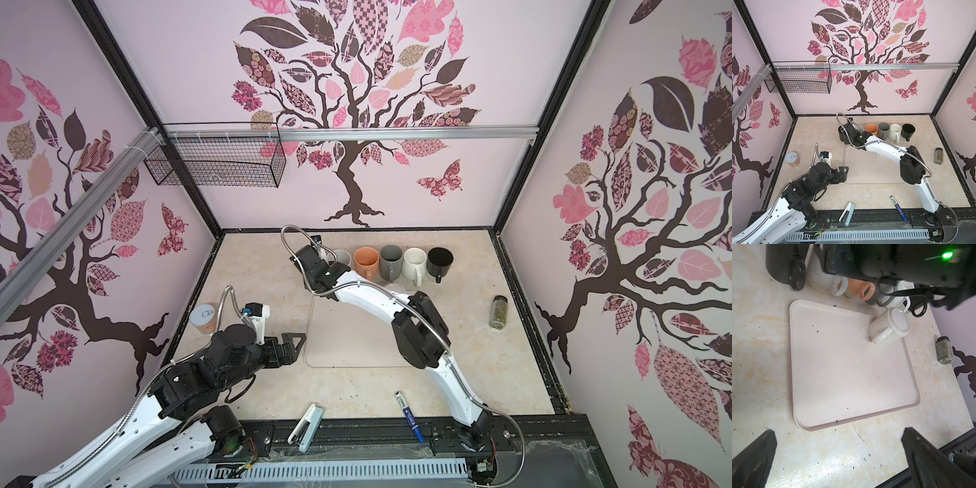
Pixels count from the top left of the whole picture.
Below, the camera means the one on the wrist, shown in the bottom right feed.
I'm curious how wide the tray @ (831, 370) is. I need it in millimetres. A rough figure will do.
about 272 mm

What distance is the tray @ (831, 370) from the camera at? I need it in millimetres. A rough figure will do.
about 315 mm

Kindly provide the distance between the tray @ (831, 370) and the white mug @ (889, 328). I need it in millimetres. A rough figure will do.
about 180 mm

